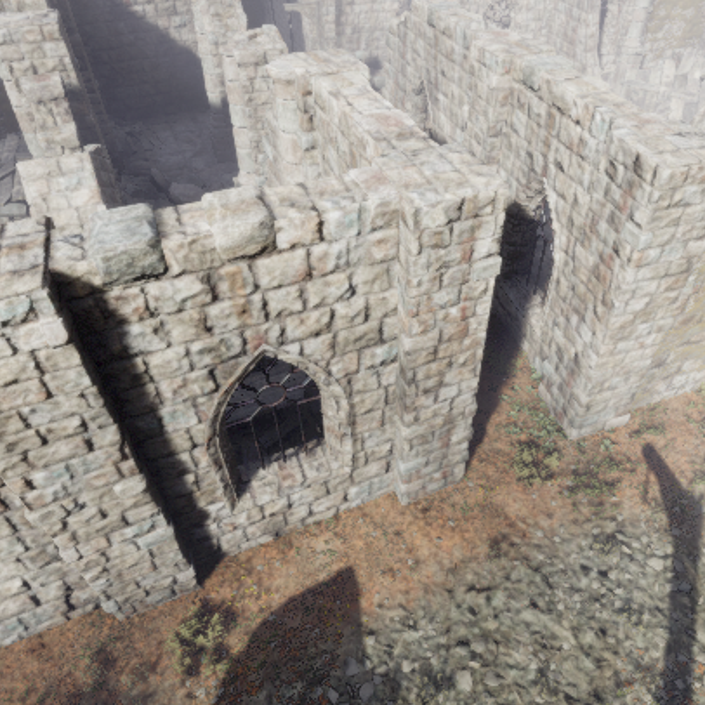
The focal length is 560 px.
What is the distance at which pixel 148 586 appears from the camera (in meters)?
9.16

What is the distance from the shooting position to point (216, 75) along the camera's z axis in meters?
18.1

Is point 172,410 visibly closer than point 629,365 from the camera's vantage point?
Yes

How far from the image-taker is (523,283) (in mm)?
12985

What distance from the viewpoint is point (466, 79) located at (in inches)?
501

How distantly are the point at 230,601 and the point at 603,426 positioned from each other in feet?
25.5

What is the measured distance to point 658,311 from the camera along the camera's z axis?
9115 mm

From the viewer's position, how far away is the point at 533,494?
10496 millimetres

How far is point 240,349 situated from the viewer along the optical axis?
704cm

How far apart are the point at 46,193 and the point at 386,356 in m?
8.03

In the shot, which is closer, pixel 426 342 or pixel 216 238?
pixel 216 238

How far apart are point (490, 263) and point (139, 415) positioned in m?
4.83

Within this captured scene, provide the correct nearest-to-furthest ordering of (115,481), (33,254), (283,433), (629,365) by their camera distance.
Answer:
(33,254), (115,481), (629,365), (283,433)

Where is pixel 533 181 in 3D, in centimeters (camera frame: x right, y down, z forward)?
(372, -350, 1081)

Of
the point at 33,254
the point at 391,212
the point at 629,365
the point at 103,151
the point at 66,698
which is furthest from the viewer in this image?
the point at 103,151

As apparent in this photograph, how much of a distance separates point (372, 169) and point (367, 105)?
224cm

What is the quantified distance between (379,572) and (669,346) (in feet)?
22.6

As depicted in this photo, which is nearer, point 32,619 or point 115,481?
point 115,481

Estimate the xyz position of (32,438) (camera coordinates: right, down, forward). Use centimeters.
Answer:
(-343, 89, 637)

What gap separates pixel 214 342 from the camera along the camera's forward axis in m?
6.82

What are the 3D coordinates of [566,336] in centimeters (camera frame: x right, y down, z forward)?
(417, -35, 1043)

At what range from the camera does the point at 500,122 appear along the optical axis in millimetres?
11414

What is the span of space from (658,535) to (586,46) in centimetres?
2128
